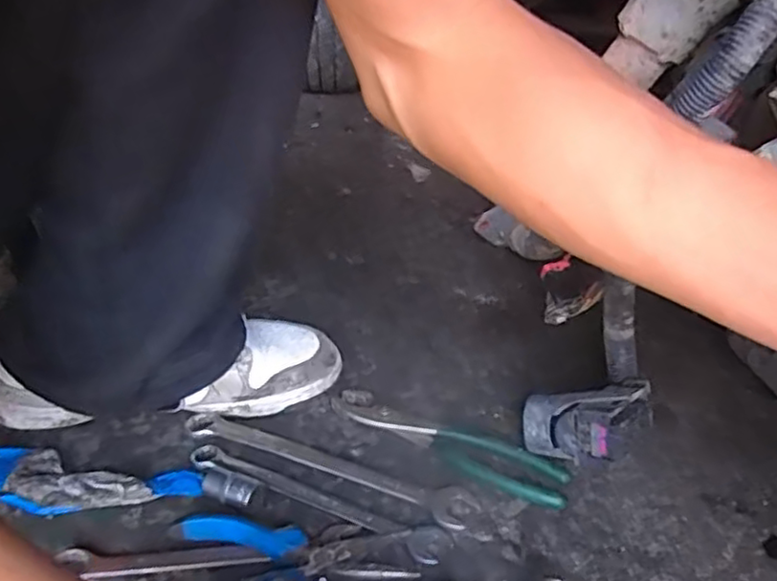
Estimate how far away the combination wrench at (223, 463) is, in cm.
46.1
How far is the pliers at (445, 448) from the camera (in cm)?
51.8
